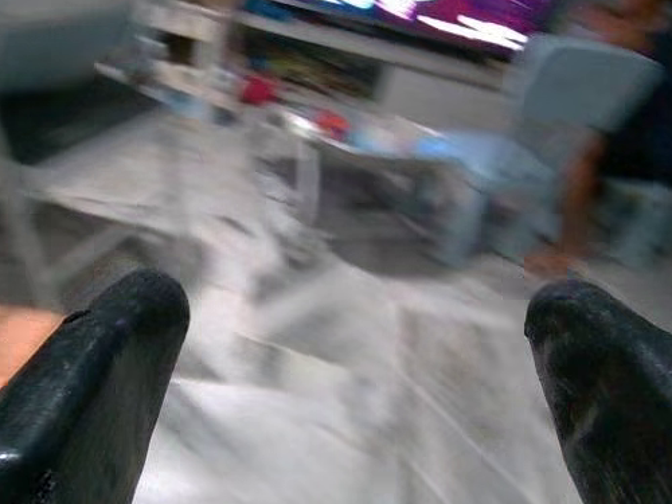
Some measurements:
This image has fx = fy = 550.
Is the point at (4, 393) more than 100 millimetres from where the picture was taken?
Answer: No
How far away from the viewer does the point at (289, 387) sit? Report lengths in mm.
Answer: 1062 millimetres
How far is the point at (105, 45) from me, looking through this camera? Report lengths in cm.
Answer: 92.9 centimetres
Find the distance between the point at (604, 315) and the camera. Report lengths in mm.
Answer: 82 millimetres
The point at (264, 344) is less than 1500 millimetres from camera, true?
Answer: Yes
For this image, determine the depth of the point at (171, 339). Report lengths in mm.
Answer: 97 millimetres
